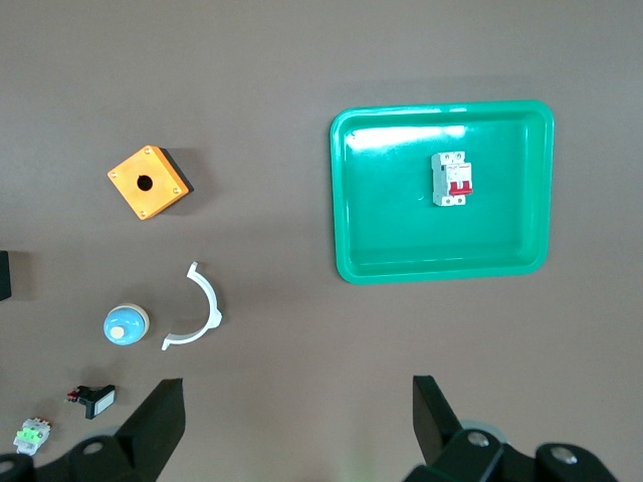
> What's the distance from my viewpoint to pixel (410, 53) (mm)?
Close to 568 mm.
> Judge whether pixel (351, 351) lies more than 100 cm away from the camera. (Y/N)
N
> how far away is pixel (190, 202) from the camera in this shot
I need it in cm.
It's roughly 59.6 cm from the lens.
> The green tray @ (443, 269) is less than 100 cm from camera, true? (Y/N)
Y
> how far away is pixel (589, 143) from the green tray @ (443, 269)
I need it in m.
They're about 0.301 m apart.
